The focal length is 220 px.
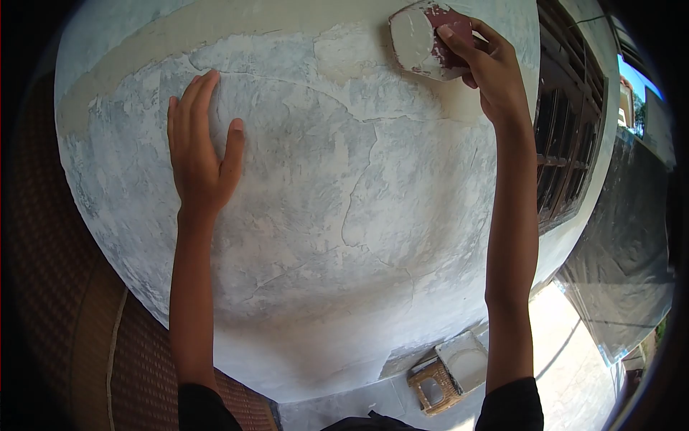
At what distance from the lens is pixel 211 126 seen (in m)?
0.198

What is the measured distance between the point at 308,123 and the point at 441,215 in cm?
28.2

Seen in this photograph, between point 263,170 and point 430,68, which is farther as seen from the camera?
point 263,170

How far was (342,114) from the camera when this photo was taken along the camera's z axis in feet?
0.771

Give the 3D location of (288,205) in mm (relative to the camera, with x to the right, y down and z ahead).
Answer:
(-74, -21, 286)

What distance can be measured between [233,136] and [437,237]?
38.7cm

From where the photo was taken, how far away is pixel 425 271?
0.469m

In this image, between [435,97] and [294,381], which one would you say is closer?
[435,97]

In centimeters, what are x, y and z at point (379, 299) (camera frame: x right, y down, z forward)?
(8.3, 18.4, 49.0)

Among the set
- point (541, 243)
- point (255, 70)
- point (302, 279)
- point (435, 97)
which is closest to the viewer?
point (255, 70)

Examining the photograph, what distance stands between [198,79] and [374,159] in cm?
23.4

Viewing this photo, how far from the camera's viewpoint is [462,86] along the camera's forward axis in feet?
0.795

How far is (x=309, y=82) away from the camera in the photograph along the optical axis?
0.667 feet

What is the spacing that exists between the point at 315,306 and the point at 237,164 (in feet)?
1.120

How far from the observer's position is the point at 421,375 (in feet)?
3.449

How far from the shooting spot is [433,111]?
25.8 centimetres

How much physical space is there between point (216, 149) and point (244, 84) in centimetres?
8.2

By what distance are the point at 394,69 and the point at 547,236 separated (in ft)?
3.378

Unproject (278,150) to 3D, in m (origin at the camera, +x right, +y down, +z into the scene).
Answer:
(-0.077, -0.082, 0.241)

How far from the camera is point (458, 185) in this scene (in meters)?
0.348

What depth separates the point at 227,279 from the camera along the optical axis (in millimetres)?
333

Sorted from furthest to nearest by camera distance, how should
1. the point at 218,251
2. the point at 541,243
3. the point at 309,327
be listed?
the point at 541,243, the point at 309,327, the point at 218,251

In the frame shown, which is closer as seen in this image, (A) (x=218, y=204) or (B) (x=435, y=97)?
(A) (x=218, y=204)
